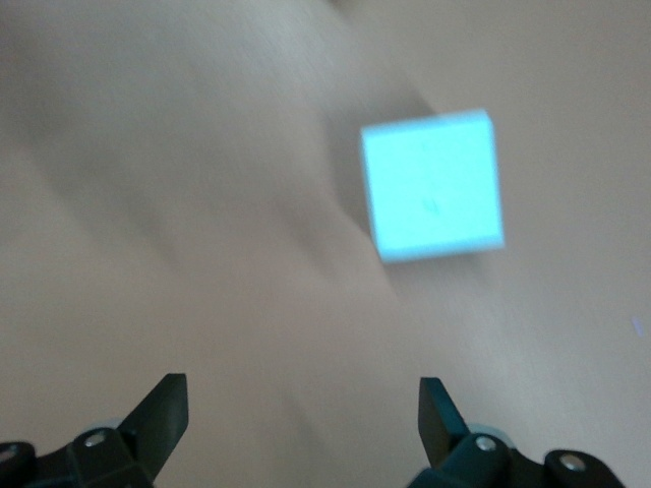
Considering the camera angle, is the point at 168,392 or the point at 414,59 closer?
the point at 168,392

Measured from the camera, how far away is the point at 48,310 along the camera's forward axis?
0.873ft

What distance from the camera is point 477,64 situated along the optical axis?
9.20 inches

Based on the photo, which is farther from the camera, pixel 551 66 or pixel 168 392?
pixel 551 66

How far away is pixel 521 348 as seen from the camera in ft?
0.83

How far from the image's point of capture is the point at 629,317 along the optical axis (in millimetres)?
248

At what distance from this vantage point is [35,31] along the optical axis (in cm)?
24.4

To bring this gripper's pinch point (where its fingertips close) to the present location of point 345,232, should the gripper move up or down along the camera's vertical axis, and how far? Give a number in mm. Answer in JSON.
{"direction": "up", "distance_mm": 72}

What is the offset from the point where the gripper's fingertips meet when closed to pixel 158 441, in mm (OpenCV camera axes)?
(-44, 0, -39)

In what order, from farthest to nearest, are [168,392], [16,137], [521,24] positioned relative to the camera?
[16,137]
[521,24]
[168,392]

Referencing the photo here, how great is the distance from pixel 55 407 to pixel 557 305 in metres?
0.35

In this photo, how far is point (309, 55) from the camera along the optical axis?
238 mm

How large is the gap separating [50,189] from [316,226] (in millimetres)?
176

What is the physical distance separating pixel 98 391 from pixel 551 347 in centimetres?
30.7

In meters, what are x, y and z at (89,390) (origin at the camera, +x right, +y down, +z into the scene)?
(-0.167, 0.099, 0.272)

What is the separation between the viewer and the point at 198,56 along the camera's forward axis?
0.790ft

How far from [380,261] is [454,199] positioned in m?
0.08

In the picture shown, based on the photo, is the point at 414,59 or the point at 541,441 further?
the point at 541,441

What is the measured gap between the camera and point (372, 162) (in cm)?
18.4

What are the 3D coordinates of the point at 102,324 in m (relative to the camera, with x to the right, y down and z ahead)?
(-0.154, 0.052, 0.265)

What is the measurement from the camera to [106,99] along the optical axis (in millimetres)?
247

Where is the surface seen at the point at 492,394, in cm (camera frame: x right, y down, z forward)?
(10.8, 9.7, 25.8)

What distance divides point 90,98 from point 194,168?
8.0cm

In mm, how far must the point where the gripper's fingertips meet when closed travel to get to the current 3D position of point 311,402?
108

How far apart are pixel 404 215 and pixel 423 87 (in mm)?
98

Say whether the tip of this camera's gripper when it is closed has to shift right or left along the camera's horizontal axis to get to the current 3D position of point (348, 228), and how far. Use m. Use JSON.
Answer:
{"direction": "right", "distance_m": 0.023}

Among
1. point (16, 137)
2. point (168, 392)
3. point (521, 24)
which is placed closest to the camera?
point (168, 392)
